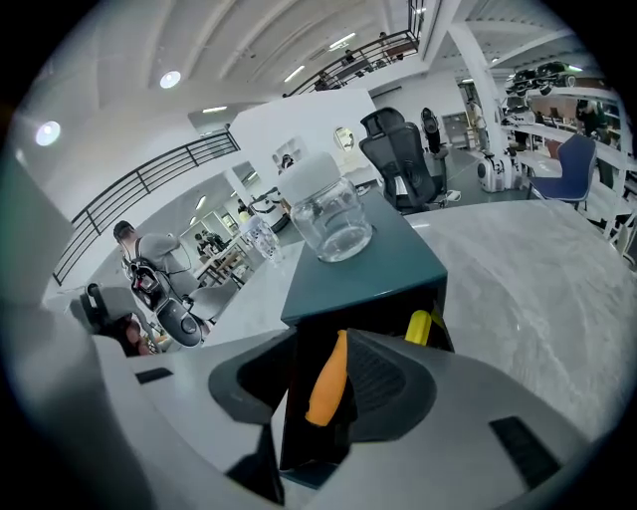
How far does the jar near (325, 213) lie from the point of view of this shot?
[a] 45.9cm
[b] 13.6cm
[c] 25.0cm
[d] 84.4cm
[b]
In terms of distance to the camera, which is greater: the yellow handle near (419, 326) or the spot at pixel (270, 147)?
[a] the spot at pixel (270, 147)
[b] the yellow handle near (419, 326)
[a]
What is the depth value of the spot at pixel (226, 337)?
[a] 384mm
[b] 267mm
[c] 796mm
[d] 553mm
[a]
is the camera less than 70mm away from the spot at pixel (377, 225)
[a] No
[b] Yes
[a]
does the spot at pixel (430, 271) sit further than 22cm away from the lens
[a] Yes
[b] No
[b]
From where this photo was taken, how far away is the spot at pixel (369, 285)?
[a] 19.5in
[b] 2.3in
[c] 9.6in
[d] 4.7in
[d]
